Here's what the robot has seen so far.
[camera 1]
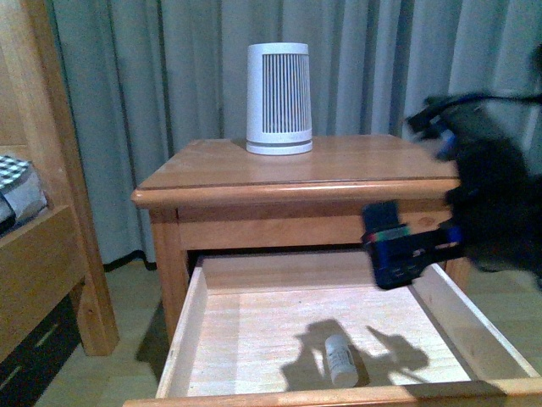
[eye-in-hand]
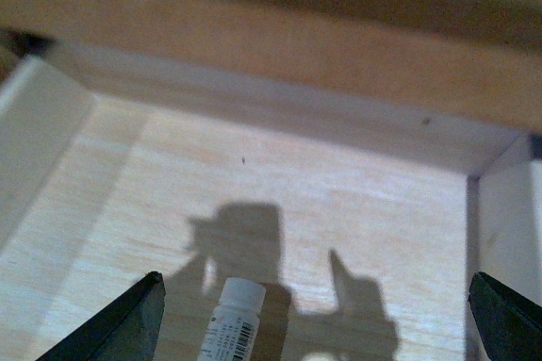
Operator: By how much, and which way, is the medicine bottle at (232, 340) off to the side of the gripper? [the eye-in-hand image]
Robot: left 4 centimeters
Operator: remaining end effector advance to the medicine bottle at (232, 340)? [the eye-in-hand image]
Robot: approximately 7 centimeters
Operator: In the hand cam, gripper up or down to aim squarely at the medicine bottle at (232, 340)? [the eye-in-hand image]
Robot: down
